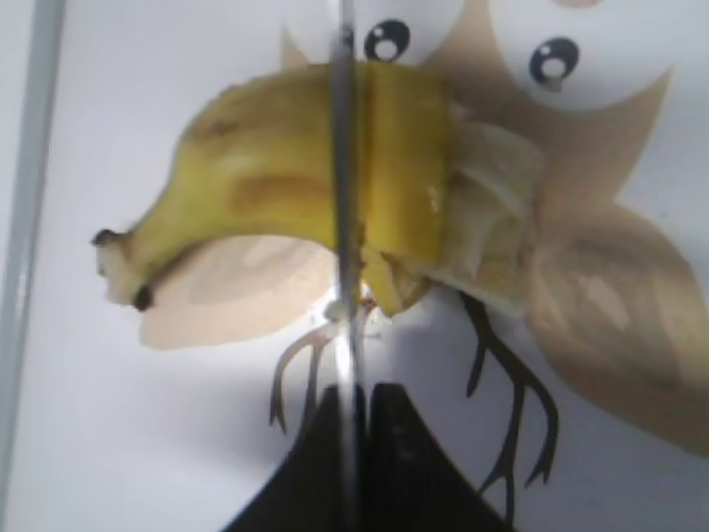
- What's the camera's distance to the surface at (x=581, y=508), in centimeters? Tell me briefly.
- Looks like 14.2 centimetres.
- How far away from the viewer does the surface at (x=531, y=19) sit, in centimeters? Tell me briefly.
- Roughly 13.7 centimetres from the viewpoint.
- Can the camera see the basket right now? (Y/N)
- N
